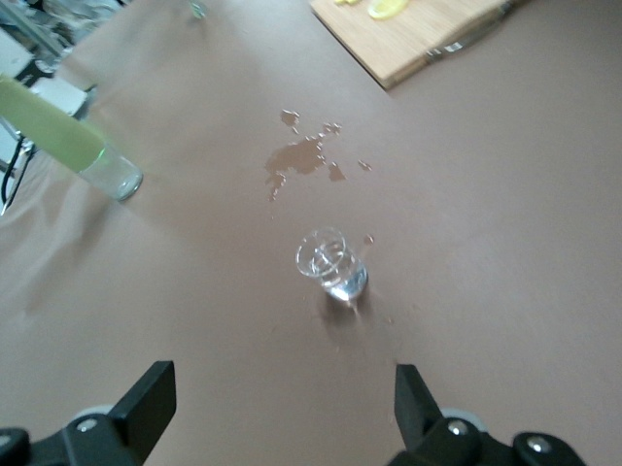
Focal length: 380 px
Query: If the end effector should aim straight at the cup at pixel x=331, y=262, what in-plane move is needed in cm? Just the number. Use signs: + is right and down.
Result: 3.2, -0.5
Query: How far away along the pointing direction is the cup at pixel x=331, y=262 from the gripper fingertips in cm? Just the number.
Result: 22.3
